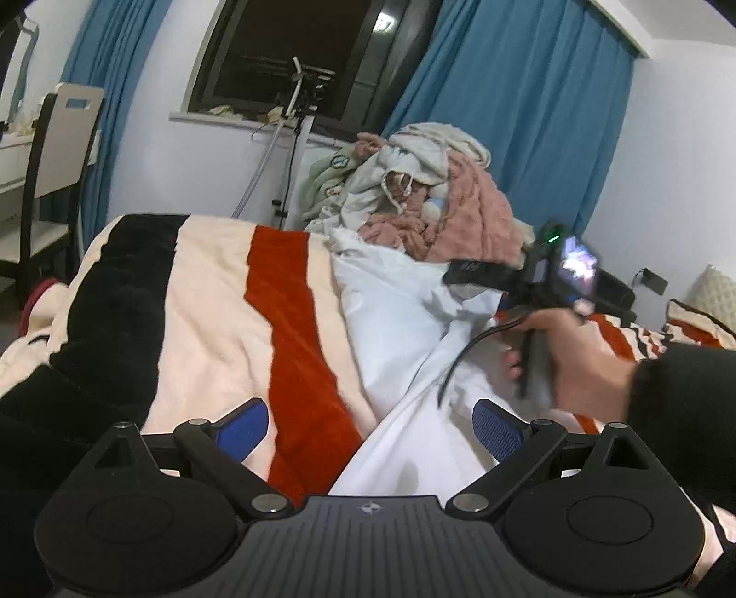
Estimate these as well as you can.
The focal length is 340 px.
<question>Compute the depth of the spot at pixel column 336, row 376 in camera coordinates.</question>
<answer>approx. 0.29 m</answer>
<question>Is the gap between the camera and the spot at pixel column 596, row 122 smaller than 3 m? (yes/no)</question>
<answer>yes</answer>
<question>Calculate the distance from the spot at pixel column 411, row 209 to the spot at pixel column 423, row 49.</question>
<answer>approx. 1.02 m</answer>
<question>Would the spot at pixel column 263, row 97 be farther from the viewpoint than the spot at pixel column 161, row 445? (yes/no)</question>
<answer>yes</answer>
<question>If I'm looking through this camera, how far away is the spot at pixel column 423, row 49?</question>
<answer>approx. 1.34 m</answer>
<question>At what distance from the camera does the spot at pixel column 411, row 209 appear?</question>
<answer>approx. 1.18 m</answer>
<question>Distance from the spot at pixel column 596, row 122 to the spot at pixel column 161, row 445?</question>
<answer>approx. 2.41 m</answer>
